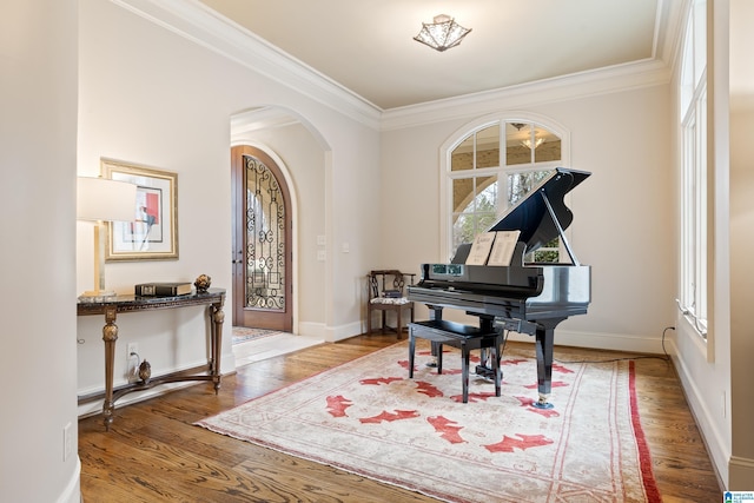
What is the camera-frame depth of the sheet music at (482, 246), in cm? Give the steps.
Edges: (486, 232), (475, 265)
Real size across the view ≈ 27.9 cm
Size in pixels = √((486 - 475)² + (265 - 232)²) = 35 px
Focal length ≈ 430 px
Depth = focal length × real size / size in pixels = 430 × 27.9 / 35 = 342.8 cm
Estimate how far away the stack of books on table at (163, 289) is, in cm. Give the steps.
Edges: (134, 290), (192, 289)
Real size across the view ≈ 38.6 cm
Size in pixels = √((192 - 134)² + (290 - 289)²) = 58 px
Depth = focal length × real size / size in pixels = 430 × 38.6 / 58 = 286.2 cm
